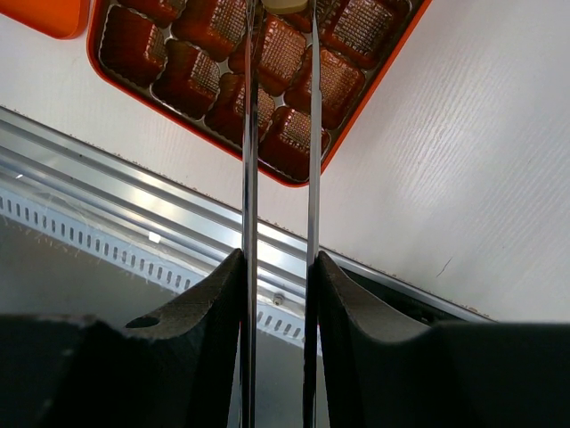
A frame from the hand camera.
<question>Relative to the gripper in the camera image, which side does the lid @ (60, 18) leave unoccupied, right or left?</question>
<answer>Right.</answer>
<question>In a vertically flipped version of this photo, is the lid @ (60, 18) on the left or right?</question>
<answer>Left.</answer>
